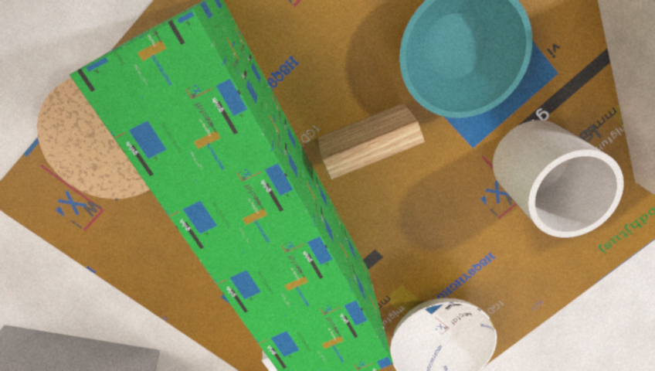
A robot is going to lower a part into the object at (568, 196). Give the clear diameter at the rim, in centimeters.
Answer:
5.7
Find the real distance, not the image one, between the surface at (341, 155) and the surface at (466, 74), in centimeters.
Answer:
11.4
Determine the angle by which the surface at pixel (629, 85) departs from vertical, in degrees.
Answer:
0
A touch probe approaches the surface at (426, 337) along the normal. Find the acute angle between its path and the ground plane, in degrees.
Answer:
90
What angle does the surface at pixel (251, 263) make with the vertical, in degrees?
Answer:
90
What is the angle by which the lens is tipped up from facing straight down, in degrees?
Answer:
24
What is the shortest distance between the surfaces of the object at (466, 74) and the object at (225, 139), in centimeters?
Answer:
8.6
